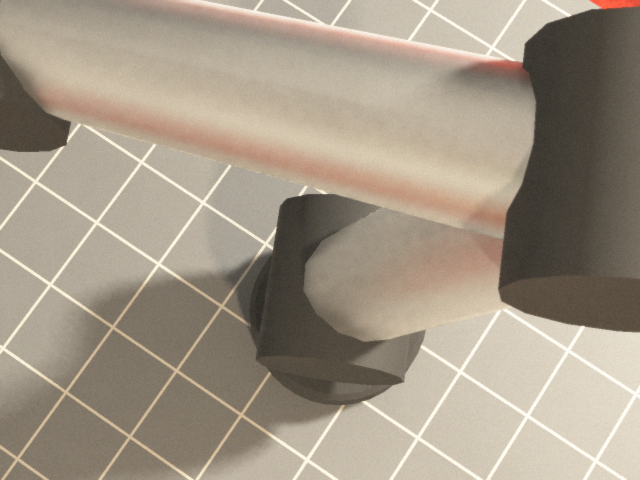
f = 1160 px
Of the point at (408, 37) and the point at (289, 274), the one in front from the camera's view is the point at (289, 274).
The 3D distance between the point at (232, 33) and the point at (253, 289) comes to 32 centimetres.
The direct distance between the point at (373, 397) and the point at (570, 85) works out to 42 centimetres.
